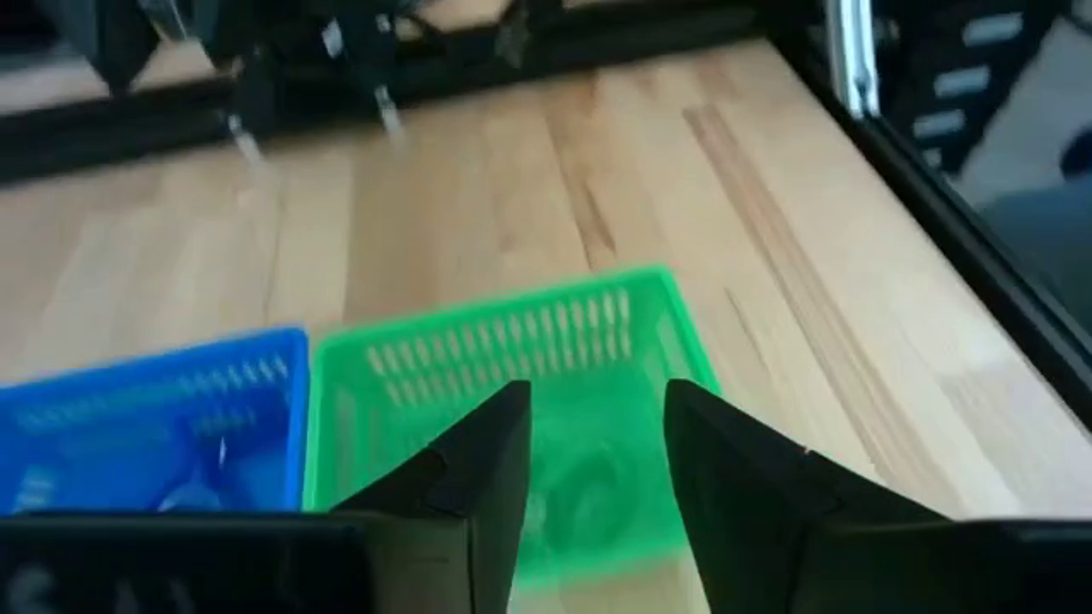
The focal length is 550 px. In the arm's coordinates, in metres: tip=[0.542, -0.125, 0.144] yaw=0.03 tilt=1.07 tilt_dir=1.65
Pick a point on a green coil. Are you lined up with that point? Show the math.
Green coil: pixel (587, 495)
Spot straight below the gripper: (610, 547)
Gap right in the picture ≈ -0.008 m
Gap up in the picture ≈ 0.037 m
Picture right, in the arm's axes = (cos(yaw), sin(yaw)) = (cos(0.03), sin(0.03)) = (1.000, 0.030)
Picture up, in the arm's axes = (-sin(yaw), cos(yaw)) = (-0.030, 1.000)
Move = gap right × picture right + gap up × picture up = -0.008 × (1.000, 0.030) + 0.037 × (-0.030, 1.000) = (-0.009, 0.037) m
Target = tip + move = (0.542, -0.125) + (-0.009, 0.037) = (0.533, -0.088) m
Length of the move = √((-0.009)² + 0.037²) = 0.038 m
Lined up (within 0.02 m)? 0.038 ≥ 0.02, so no
